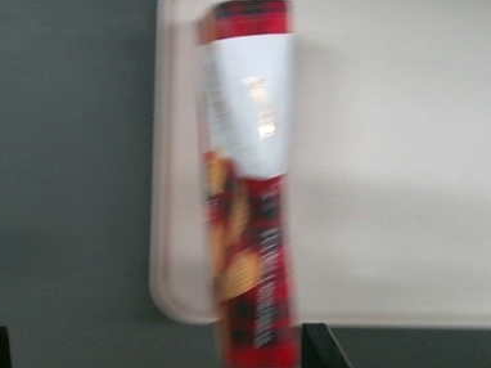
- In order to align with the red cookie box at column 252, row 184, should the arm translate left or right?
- Right
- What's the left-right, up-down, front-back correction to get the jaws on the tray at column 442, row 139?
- 201 millimeters right, then 40 millimeters up, then 211 millimeters forward
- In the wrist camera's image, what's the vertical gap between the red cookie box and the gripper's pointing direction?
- 29 millimeters up
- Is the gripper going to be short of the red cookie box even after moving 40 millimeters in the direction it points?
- Yes
